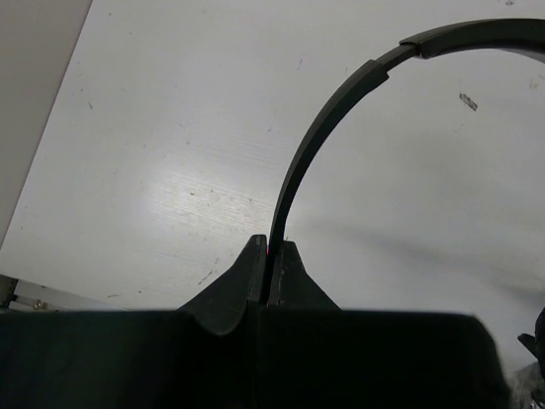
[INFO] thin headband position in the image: (315, 135)
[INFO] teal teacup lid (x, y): not in the image
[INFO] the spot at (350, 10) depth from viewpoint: 54.0 cm
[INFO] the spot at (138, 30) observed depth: 53.8 cm
